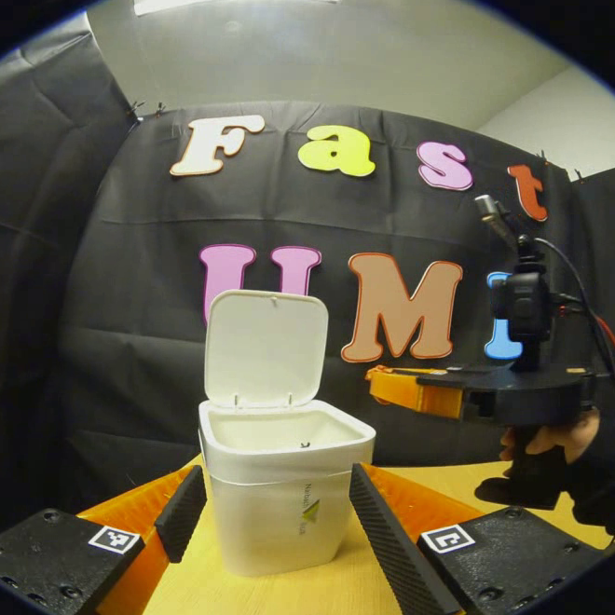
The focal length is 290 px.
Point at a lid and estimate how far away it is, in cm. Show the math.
Pixel: (266, 324)
Opposite edges: (206, 346), (323, 354)
Apparent span = sqrt((323 - 206)^2 + (354 - 346)^2) = 117 px
Real span ≈ 18.6 cm
Depth = focal length * real span / apparent span = 290 * 18.6 / 117 = 46.1 cm
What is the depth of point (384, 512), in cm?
9.0
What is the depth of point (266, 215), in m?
0.73
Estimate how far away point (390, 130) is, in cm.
69.5
